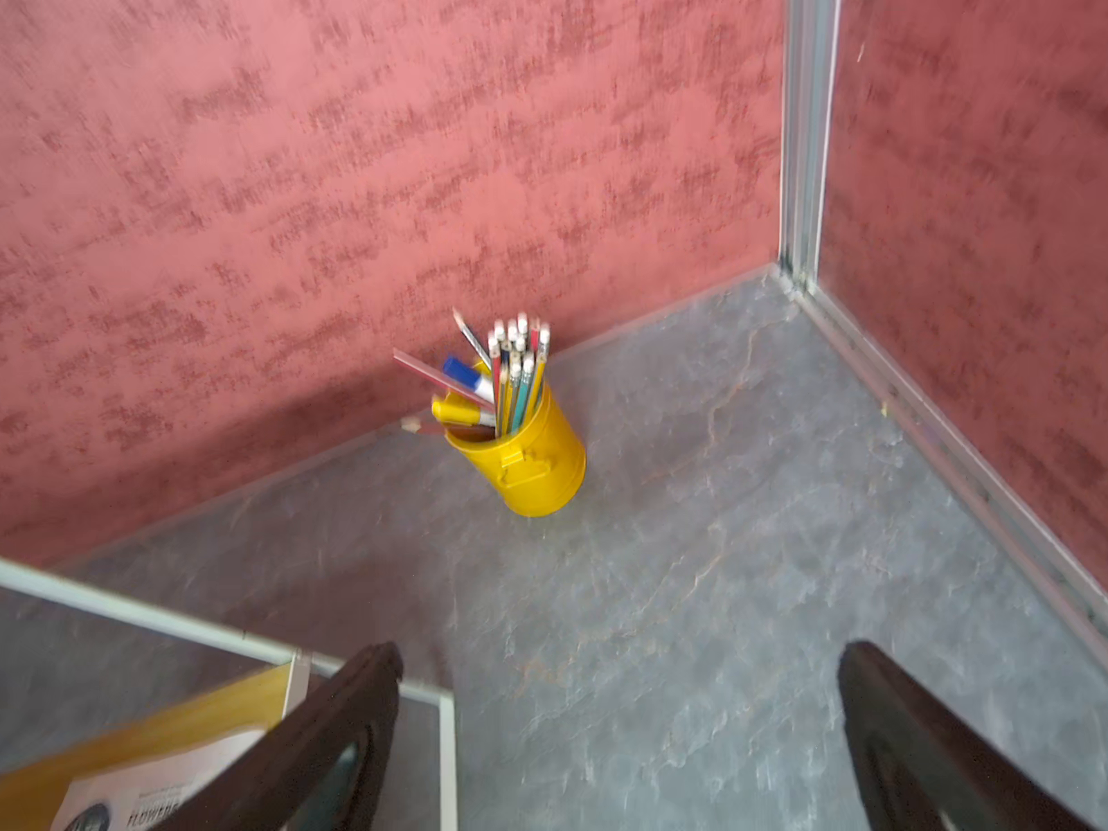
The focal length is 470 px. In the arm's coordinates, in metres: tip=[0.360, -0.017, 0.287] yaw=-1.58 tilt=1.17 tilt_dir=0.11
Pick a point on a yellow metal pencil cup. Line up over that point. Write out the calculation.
Yellow metal pencil cup: at (535, 461)
Spot straight below the gripper: (731, 772)
Error right in the picture ≈ -0.119 m
Error up in the picture ≈ 0.187 m
Picture right, in the arm's axes = (cos(yaw), sin(yaw)) = (cos(-1.58), sin(-1.58)) = (-0.009, -1.000)
Picture up, in the arm's axes = (-sin(yaw), cos(yaw)) = (1.000, -0.009)
Move = error right * picture right + error up * picture up = -0.119 * (-0.009, -1.000) + 0.187 * (1.000, -0.009) = (0.188, 0.117) m
Goal = tip + move = (0.360, -0.017) + (0.188, 0.117) = (0.548, 0.100) m
Distance to move = sqrt(0.188^2 + 0.117^2) = 0.221 m
Already lined up (within 0.02 m)? 0.221 >= 0.02, so no
